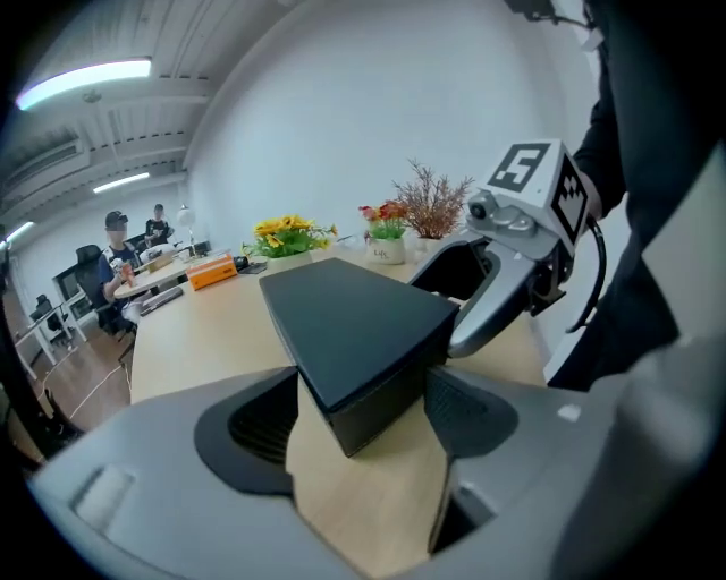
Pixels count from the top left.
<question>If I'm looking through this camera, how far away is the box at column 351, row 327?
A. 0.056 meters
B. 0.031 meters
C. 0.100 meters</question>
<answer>C</answer>
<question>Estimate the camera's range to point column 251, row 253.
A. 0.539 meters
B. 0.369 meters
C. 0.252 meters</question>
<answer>B</answer>
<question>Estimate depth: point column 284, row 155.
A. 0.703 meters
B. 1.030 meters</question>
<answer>B</answer>
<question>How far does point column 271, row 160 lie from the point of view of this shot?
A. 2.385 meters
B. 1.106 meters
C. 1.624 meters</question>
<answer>B</answer>
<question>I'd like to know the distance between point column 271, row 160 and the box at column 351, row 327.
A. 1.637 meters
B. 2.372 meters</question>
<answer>A</answer>
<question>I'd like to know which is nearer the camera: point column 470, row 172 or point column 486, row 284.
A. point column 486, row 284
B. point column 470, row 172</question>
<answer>A</answer>
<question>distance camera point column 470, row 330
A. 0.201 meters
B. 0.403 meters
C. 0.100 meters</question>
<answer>C</answer>
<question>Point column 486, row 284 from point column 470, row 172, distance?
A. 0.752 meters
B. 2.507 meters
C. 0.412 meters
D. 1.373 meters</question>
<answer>A</answer>
